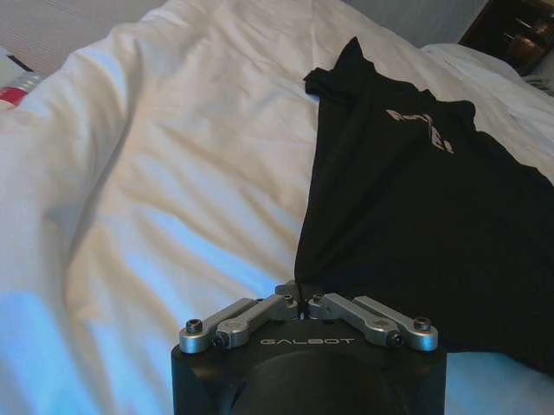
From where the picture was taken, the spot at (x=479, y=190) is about 467 millimeters away.
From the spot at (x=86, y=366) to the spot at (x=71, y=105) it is 226 millimeters.
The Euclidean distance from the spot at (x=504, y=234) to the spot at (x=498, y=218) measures 28 millimeters.
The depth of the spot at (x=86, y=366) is 195 millimeters.
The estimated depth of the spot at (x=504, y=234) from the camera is 419 millimeters.
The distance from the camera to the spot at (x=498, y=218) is 437 millimeters.
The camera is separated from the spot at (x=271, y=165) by 369 millimeters.
